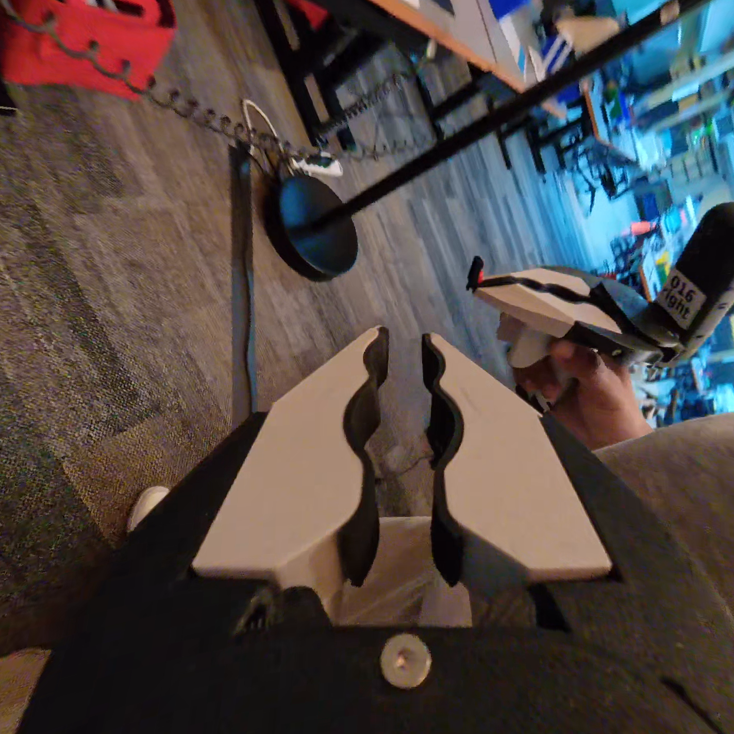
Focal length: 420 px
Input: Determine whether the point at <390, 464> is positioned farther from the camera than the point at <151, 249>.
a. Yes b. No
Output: a
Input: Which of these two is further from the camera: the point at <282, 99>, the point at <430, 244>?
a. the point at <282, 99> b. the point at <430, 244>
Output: b
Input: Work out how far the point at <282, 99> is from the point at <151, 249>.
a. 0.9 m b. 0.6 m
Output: a
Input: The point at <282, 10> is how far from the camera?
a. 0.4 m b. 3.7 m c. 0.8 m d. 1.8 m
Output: d
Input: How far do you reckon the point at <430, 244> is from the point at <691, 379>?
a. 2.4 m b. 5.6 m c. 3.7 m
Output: c
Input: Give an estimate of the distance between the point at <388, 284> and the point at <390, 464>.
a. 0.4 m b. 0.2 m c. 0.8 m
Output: c
